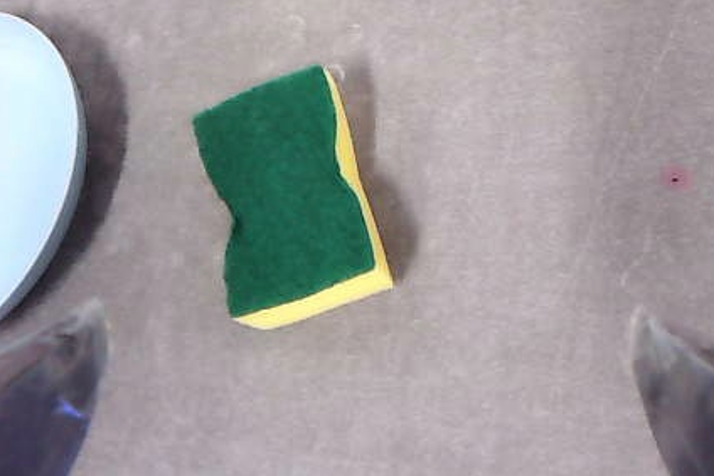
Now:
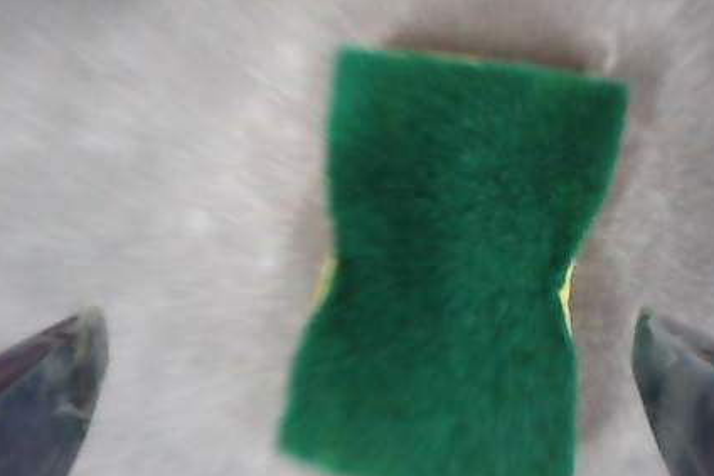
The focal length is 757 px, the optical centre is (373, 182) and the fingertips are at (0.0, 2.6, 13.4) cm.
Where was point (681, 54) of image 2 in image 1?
[373, 55]
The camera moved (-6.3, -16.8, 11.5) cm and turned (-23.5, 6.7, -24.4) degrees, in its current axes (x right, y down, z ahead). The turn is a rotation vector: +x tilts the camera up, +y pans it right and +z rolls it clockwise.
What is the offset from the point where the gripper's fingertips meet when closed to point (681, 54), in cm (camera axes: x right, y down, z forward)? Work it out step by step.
In image 1: (373, 55)
Lens distortion: small
With the camera's turn undone = (373, 55) rotated by (23.5, -6.7, 24.4) degrees = (414, -307)
Shift in y = -307 - 54 = -361 px
Pixels from centre = -307 - 182 = -489 px
Depth = (focal length × move down - pixels from centre × move ahead) / shift = (757 × (-16.8) - (-489) × 11.5) / (-361) = (-12717.6 - (-5623.5)) / (-361) = -7094.1 / (-361) = 19.7 cm
Right of the camera = (x - centre x) × depth / focal length = (681 - 373) × 19.7 / 757 = 8.0 cm
Down from the camera = (y - centre y) × depth / focal length = (54 - 182) × 19.7 / 757 = -3.3 cm
From the fingertips = (right, down, depth) - fingertips = (8.0, -3.3, 19.7) - (0.0, 2.6, 13.4) = (8.0, -5.9, 6.3) cm
Is that point where the fingertips would close? no
